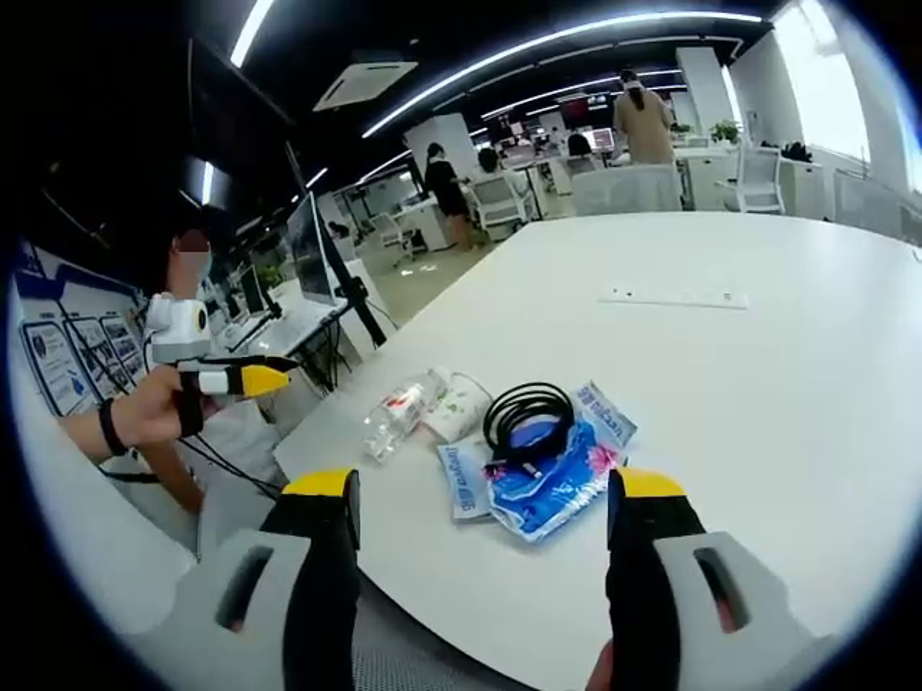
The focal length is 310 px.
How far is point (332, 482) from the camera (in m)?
0.086
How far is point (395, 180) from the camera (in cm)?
483.3
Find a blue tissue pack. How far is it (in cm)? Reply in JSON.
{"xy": [533, 504], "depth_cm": 25.0}
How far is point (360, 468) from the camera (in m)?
0.394
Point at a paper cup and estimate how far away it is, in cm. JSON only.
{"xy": [458, 411], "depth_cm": 36.3}
